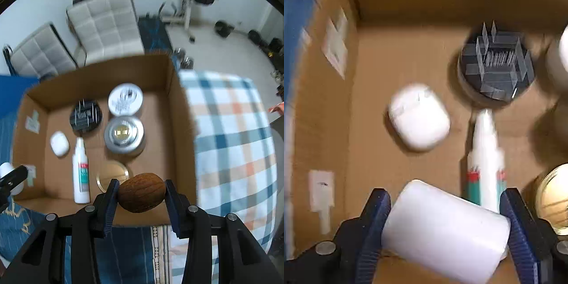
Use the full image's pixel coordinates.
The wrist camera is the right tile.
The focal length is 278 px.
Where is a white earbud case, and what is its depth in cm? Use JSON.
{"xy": [418, 117], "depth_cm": 24.8}
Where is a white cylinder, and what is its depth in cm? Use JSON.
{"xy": [444, 233], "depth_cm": 9.1}
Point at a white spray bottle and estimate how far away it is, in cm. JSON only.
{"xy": [484, 163], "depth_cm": 23.3}
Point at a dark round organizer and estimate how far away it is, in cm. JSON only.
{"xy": [496, 68], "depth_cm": 25.6}
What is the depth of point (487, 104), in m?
0.268
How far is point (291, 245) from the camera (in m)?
0.142
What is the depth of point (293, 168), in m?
0.158
